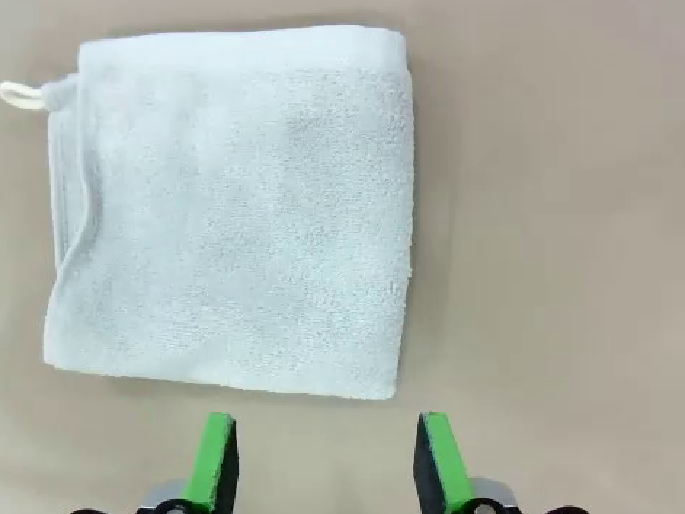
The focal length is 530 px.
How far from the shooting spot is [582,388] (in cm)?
25.8

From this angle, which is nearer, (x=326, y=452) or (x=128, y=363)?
(x=128, y=363)

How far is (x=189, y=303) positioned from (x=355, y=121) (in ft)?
0.38

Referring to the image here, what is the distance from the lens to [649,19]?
0.22 meters

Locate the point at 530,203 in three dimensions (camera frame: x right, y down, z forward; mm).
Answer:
(91, -27, 245)

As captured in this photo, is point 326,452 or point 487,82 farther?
point 326,452

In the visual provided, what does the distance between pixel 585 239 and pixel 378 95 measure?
123 mm

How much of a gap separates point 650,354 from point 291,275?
0.646ft

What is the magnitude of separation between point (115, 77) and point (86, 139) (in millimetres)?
34

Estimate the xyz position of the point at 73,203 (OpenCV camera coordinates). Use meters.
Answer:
(-0.141, -0.030, 0.253)

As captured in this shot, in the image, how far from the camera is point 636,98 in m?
0.23

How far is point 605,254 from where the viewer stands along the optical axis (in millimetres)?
244

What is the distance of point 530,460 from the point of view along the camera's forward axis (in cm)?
26.8

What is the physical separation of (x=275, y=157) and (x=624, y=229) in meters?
0.17

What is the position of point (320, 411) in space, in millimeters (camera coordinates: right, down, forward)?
(-11, 83, 277)

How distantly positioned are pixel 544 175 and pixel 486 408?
0.407 ft

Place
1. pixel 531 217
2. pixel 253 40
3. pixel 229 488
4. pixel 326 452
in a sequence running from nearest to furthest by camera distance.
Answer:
pixel 229 488 < pixel 253 40 < pixel 531 217 < pixel 326 452

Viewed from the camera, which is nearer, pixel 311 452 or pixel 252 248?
pixel 252 248

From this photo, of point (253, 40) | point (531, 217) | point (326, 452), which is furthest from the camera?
point (326, 452)

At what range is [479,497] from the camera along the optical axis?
99 millimetres

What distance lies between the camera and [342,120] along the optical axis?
22.5 centimetres

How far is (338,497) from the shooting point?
11.25 inches

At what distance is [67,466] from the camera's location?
0.31m
